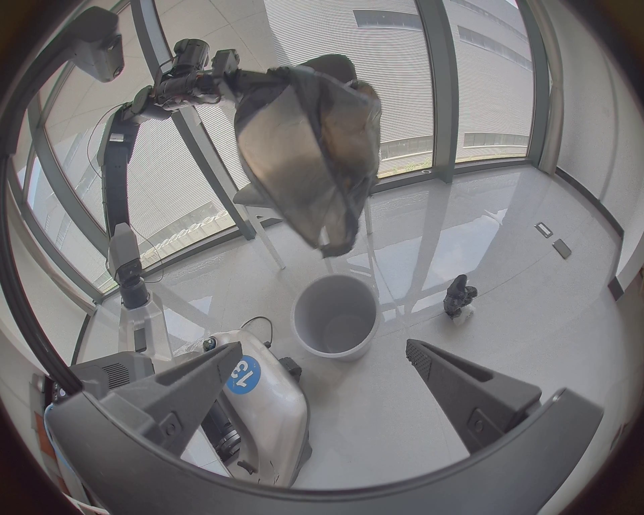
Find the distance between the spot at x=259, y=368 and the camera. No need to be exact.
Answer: About 35cm.
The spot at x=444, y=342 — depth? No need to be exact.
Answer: It's about 47cm away.
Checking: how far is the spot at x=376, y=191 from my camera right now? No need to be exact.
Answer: 114cm or so.
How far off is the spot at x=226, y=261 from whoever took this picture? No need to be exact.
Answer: Roughly 108cm.
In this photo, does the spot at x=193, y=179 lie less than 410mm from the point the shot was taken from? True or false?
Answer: False
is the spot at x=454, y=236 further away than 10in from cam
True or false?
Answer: True
